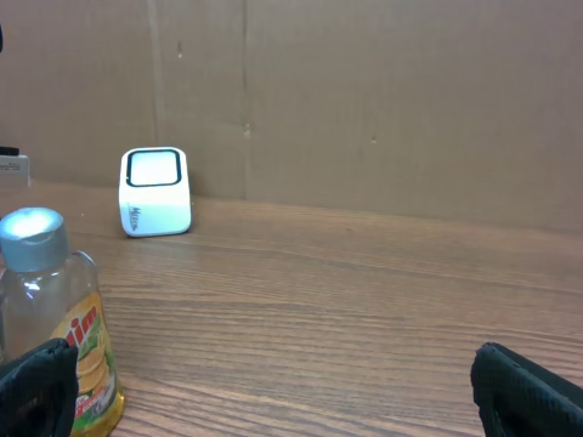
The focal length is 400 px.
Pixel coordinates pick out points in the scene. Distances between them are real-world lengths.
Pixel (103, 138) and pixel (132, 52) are 6.1 inches apart.
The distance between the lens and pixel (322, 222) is 23.2 inches.
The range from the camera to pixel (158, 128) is 24.8 inches.
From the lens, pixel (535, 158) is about 22.0 inches away.
